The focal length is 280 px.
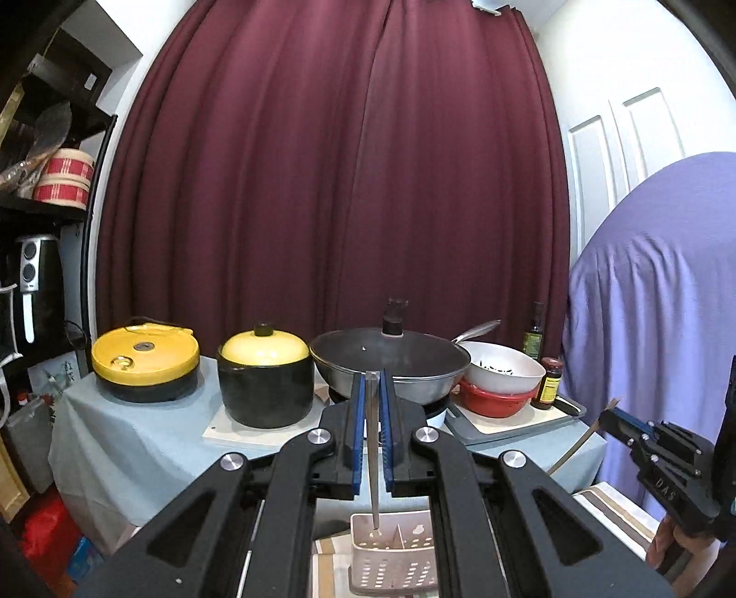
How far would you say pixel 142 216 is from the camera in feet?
2.310

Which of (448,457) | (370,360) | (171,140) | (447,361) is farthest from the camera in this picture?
(171,140)

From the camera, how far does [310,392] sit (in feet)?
1.937

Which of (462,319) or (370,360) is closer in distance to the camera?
(370,360)

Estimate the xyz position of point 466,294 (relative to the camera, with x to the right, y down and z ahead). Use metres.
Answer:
(0.329, -0.053, 0.934)

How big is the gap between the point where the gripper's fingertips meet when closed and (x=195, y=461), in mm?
463

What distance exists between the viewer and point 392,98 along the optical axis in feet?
2.505

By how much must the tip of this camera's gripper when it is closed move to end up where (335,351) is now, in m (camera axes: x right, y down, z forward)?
(-0.065, 0.042, 0.384)

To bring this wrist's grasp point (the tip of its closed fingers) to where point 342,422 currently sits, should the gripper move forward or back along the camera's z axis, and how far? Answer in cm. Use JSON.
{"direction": "back", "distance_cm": 4.0}

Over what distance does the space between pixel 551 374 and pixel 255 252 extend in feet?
3.042

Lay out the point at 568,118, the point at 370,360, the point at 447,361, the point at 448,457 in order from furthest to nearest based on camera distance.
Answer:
the point at 568,118
the point at 447,361
the point at 370,360
the point at 448,457

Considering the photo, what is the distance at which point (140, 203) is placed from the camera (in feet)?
2.263

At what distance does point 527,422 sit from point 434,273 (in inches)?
22.20

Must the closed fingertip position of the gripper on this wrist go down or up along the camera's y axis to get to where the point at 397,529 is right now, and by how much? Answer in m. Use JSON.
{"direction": "down", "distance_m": 0.255}

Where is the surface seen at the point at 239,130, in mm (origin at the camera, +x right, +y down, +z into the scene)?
(-452, -614, 748)

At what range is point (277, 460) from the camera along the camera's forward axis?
0.067 meters

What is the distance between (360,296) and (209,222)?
0.554m

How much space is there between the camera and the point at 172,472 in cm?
35.1

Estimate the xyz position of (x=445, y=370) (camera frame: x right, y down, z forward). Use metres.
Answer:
(0.133, 0.109, 0.486)

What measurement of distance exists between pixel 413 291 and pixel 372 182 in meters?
0.379

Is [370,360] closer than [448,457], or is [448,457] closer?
[448,457]

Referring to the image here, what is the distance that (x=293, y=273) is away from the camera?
0.873m

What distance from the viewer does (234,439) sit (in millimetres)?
455

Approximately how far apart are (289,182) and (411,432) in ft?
2.895

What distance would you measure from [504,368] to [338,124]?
0.920 metres

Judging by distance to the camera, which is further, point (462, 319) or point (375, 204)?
point (462, 319)

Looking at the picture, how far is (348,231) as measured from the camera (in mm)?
841
